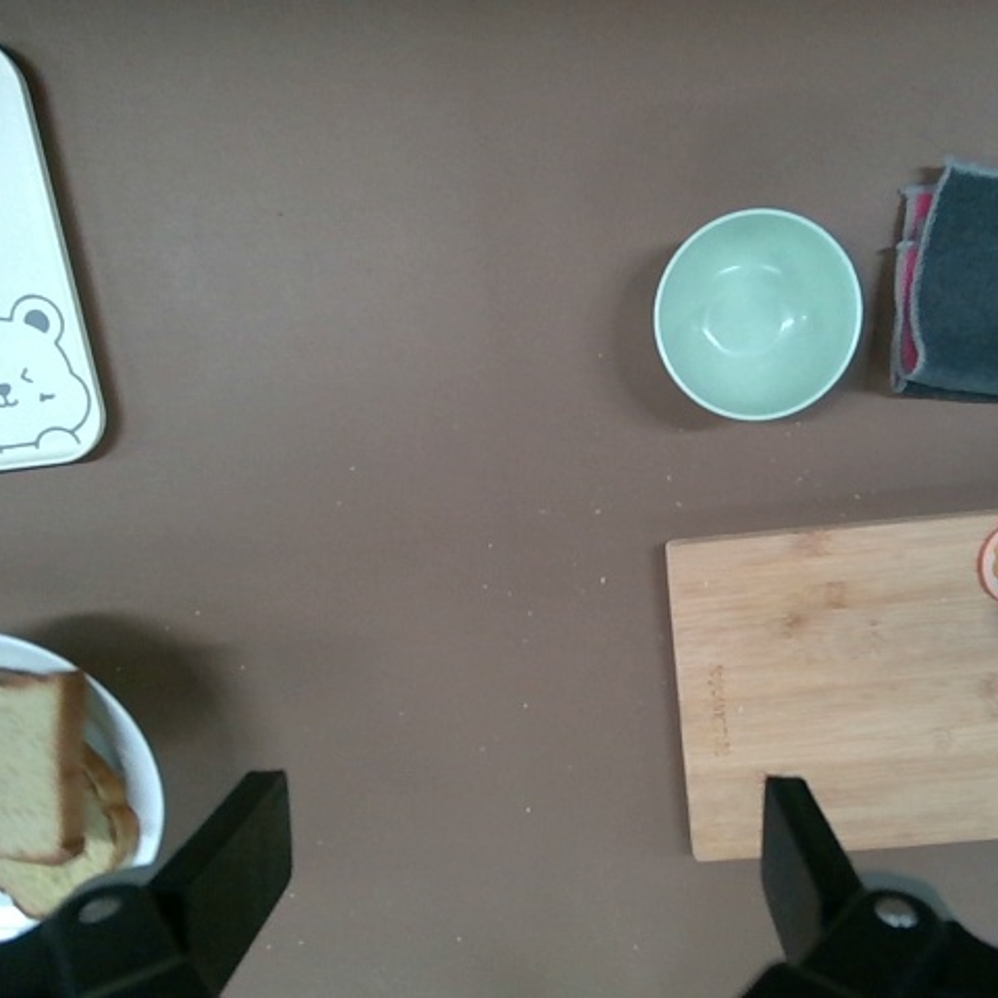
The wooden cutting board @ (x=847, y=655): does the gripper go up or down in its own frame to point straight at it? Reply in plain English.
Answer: You'd move down.
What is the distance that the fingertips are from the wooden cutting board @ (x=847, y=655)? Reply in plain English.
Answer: About 16.7 inches.
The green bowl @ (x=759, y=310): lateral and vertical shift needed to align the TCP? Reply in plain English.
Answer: Adjust 4.8 inches right and 5.5 inches up.
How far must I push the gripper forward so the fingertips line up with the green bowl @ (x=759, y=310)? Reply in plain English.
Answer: 13.9 inches more.
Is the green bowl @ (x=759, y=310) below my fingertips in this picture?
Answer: No.
